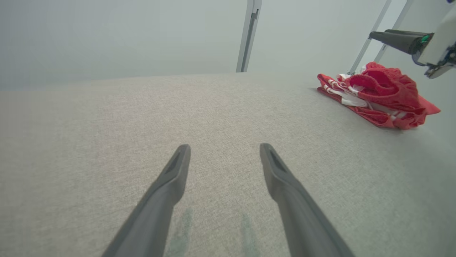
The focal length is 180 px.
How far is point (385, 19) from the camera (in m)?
1.165
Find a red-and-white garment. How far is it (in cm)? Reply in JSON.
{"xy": [384, 89], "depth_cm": 30.5}
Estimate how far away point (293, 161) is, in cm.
20.1
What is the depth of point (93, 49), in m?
0.510
